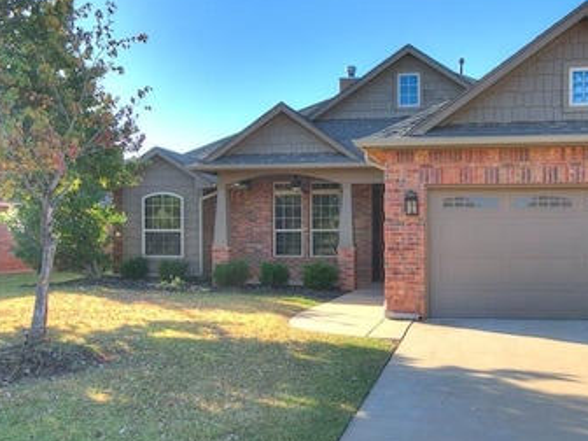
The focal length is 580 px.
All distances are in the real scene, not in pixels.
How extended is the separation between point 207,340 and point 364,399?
11.4 ft

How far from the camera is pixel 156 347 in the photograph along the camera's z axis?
310 inches

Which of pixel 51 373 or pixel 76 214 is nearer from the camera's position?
pixel 51 373

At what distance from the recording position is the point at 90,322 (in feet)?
32.3

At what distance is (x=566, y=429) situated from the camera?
4.28 meters

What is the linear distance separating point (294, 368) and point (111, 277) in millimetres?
11909

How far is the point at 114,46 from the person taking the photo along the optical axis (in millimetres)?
7949

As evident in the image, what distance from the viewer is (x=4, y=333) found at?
8975mm

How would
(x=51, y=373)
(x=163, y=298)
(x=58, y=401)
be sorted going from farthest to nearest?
1. (x=163, y=298)
2. (x=51, y=373)
3. (x=58, y=401)

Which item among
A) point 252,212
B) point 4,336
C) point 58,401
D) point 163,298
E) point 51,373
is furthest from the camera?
point 252,212

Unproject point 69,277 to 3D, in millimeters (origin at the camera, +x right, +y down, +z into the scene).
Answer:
(-6394, 1696, 18016)

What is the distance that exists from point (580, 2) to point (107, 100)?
24.9 ft

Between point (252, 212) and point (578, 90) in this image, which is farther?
point (252, 212)

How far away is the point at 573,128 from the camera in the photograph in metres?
9.22

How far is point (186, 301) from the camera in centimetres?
1235

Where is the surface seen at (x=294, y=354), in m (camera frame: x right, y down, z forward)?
(0.03, 1.65, 7.15)

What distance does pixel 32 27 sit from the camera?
29.5 feet

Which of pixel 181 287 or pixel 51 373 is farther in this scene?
pixel 181 287

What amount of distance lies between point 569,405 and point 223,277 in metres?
10.9

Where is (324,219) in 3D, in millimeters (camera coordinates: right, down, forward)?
(874, -11, 15728)

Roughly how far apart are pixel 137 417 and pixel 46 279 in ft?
10.0

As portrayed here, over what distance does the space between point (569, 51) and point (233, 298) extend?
829 centimetres

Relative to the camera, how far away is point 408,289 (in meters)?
9.80
